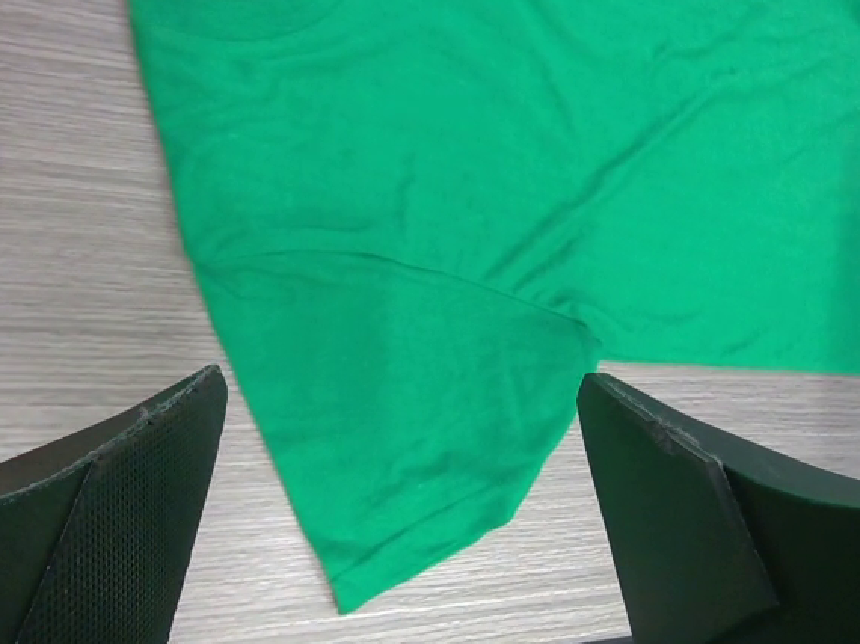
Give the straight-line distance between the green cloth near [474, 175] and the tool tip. about 18.6 cm
